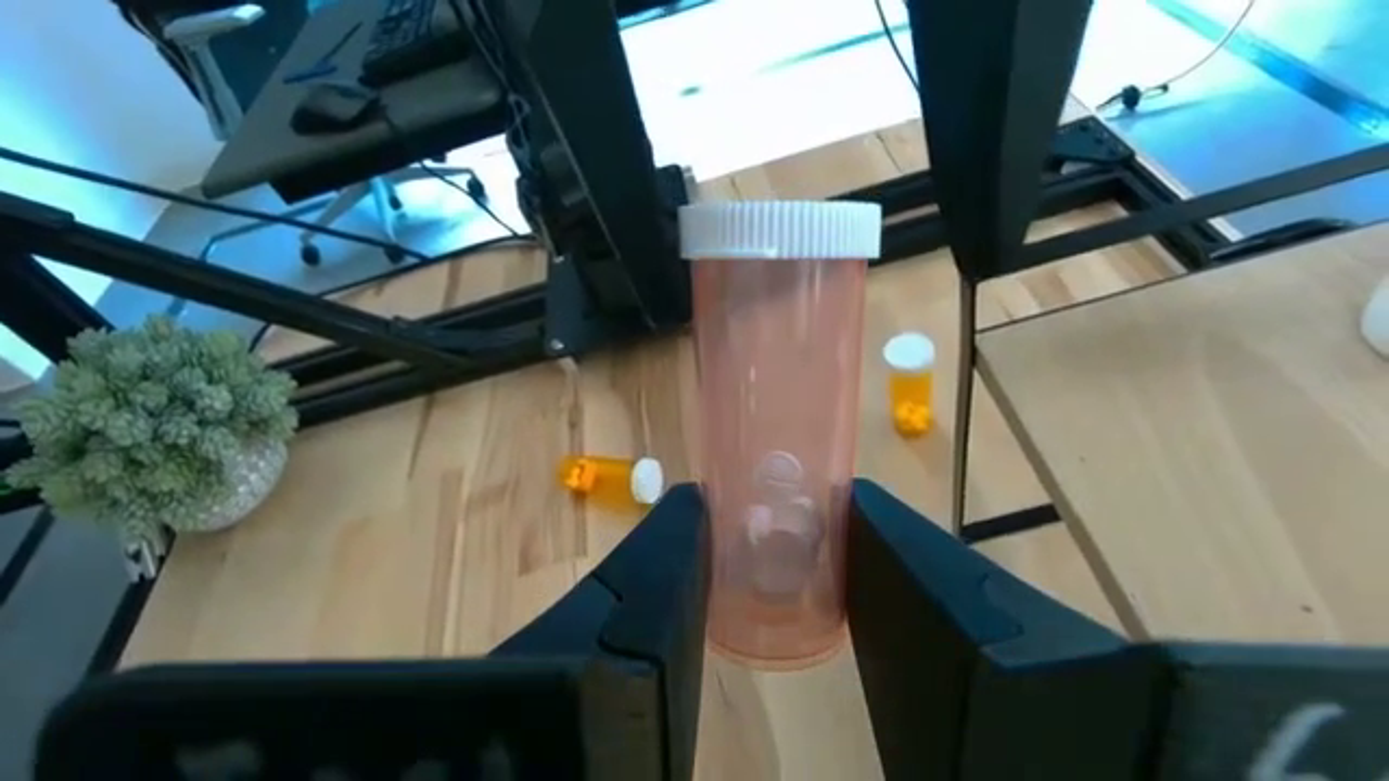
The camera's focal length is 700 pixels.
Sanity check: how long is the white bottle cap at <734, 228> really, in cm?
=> 2.6 cm end to end.
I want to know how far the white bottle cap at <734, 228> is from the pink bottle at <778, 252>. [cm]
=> I get 0.6 cm.
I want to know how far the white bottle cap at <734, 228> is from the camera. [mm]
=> About 88 mm from the camera.
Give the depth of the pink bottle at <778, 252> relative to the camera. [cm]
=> Maybe 8.8 cm.
